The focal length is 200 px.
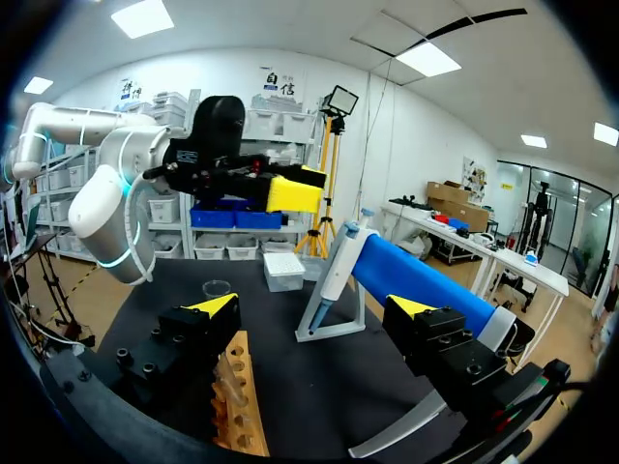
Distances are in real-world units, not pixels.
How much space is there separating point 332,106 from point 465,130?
349.8 cm

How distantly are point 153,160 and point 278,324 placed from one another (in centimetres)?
41.5

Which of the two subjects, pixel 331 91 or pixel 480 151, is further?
pixel 480 151

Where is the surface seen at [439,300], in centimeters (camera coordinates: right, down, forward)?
(11.7, 6.9, 15.5)

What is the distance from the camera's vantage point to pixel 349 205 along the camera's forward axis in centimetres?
262.5

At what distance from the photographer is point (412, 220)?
6.478 ft

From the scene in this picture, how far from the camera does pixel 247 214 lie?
1707mm

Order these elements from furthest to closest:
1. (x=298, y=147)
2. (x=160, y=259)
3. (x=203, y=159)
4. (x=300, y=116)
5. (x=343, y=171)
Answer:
(x=343, y=171) > (x=298, y=147) > (x=300, y=116) > (x=160, y=259) > (x=203, y=159)

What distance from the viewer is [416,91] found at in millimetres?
2398

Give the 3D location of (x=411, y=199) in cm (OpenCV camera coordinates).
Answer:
(114.4, -31.0, 218.1)

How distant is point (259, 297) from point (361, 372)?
1.099ft

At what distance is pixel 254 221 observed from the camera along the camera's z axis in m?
1.751

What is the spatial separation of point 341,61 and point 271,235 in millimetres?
2430

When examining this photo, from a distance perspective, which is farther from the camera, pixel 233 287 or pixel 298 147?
pixel 298 147

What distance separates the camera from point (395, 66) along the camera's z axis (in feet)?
6.101

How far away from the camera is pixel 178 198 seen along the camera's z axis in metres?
1.689

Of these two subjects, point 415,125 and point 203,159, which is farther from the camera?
point 415,125

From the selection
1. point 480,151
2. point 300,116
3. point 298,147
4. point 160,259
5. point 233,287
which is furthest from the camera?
point 480,151

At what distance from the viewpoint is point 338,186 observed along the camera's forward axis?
2.512 meters

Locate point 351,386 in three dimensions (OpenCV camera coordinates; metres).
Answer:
(0.069, 0.290, 0.281)

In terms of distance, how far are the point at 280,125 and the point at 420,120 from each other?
233.1 centimetres

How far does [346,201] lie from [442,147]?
2.158m

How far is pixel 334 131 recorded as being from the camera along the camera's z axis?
1.873m
